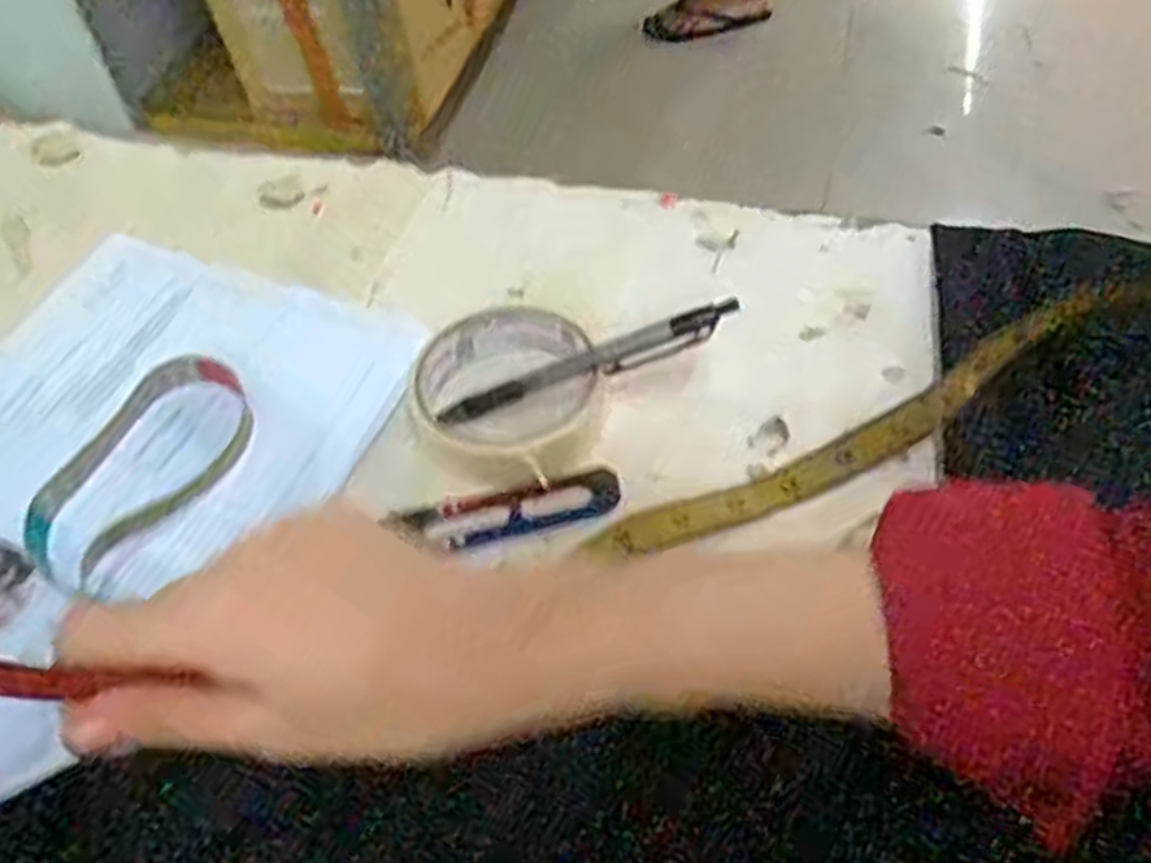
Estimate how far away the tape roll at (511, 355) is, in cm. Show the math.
Endpoints: (411, 382), (600, 382)
Real size ≈ 8.5 cm
Size in the image = 600 − 411 = 189 px
Focal length ≈ 1010 px
Depth = focal length × real size / size in the image = 1010 × 8.5 / 189 = 45.4 cm
